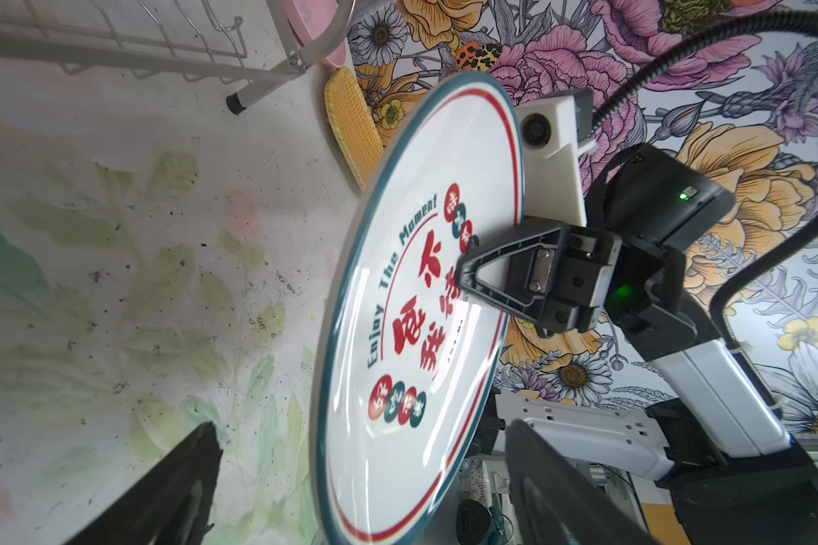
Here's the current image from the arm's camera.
If the gripper's fingertips can travel only 20 centimeters, is the rack near (82, 35) within reach? Yes or no?
no

Versus the rack near (82, 35), is the plate near (410, 339) further right or further left in the image?
right

Down or up in the picture: which way must the rack near (82, 35) go to end up at the plate near (410, 339)?
down

